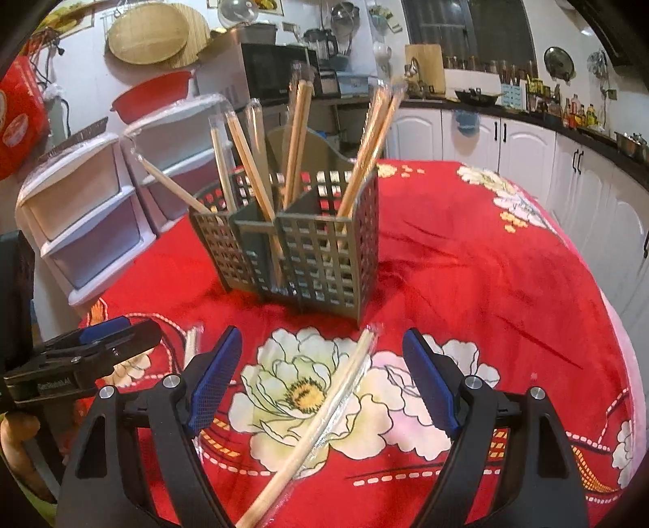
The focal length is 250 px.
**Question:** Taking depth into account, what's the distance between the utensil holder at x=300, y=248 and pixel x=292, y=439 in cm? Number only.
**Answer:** 14.4

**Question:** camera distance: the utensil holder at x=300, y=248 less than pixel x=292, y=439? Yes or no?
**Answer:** no

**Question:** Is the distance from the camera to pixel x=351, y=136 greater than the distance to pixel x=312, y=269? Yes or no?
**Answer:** yes

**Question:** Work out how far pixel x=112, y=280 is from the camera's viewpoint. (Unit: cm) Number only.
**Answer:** 49.9

